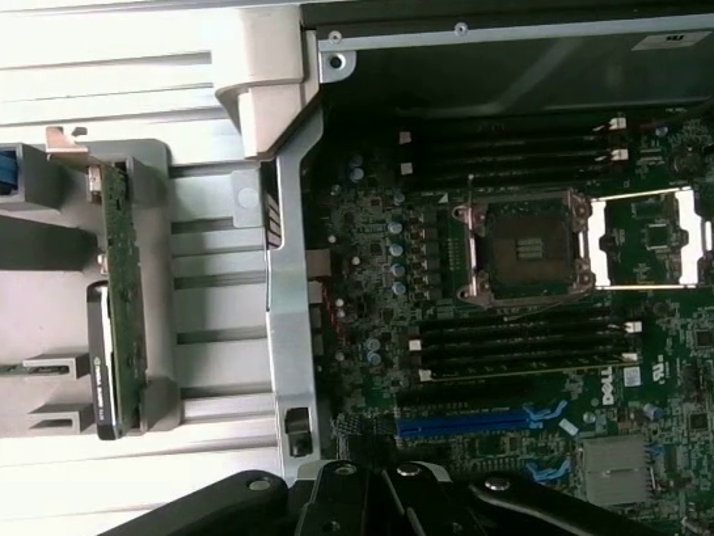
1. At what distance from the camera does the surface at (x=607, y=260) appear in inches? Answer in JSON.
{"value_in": 13.7}
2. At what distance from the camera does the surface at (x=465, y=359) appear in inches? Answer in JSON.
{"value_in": 13.7}
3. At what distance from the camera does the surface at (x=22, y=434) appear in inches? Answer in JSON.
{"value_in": 13.8}
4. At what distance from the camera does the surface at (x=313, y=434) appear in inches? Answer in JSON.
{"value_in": 8.0}
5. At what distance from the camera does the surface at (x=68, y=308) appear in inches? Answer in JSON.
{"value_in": 14.0}
